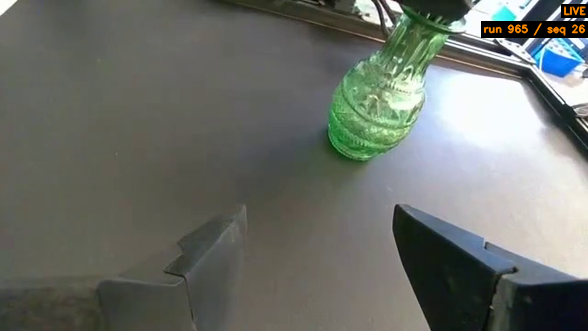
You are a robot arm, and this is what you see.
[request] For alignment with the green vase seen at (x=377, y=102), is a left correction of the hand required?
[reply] no
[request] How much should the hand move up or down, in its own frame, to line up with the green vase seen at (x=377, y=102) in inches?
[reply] 0.8 in up
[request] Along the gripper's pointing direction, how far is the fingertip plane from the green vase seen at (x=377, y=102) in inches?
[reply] roughly 5.2 in
